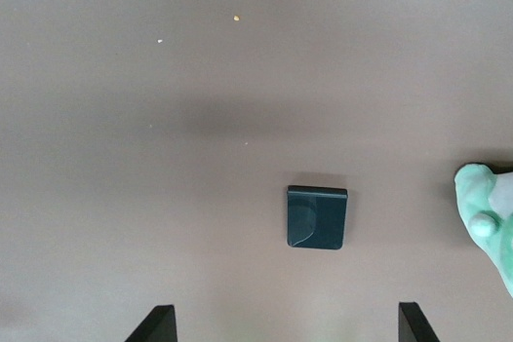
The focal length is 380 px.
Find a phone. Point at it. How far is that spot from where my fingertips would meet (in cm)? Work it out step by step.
Where the fingertips would meet: at (287, 310), depth ≈ 16.4 cm
Phone: at (317, 217), depth ≈ 45.5 cm
Ahead = object depth − fingertip depth = 45.5 − 16.4 = 29.1 cm
Right of the fingertips ≈ 1.7 cm
Down from the fingertips ≈ -0.6 cm
Distance = √(ahead² + right² + down²) = √(29.1² + 1.7² + (-0.6)²) = 29.2 cm
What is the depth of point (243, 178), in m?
0.454
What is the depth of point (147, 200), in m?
0.477
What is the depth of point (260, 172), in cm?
44.8
